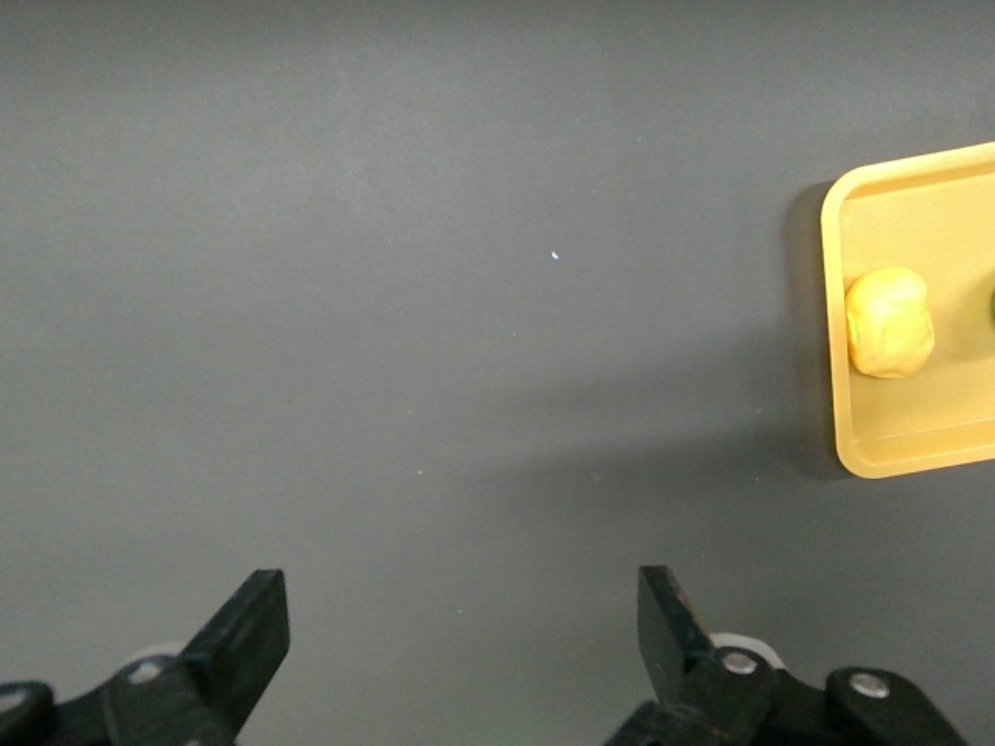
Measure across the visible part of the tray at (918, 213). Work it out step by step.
Physical size ≈ 25.8 cm
Edges: (907, 159), (907, 471)
Size in pixels = 471 − 159 = 312 px
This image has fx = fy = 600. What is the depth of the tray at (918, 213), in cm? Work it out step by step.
Distance from the camera = focal length × physical size ÷ size in pixels = 600 × 25.8 ÷ 312 = 49.6 cm
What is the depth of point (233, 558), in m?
0.553
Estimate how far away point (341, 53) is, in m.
0.468
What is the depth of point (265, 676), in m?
0.137
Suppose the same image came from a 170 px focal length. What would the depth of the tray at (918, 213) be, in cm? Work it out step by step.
Distance from the camera = focal length × physical size ÷ size in pixels = 170 × 25.8 ÷ 312 = 14.1 cm
